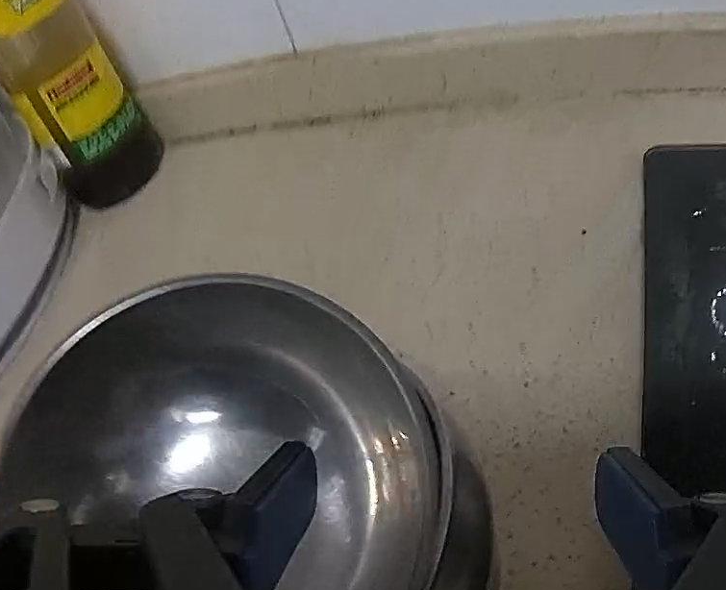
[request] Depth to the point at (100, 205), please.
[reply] 18.8 inches.
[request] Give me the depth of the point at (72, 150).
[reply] 17.4 inches.
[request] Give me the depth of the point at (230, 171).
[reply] 18.0 inches.
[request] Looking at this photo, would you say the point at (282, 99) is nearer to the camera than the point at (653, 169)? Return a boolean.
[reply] False
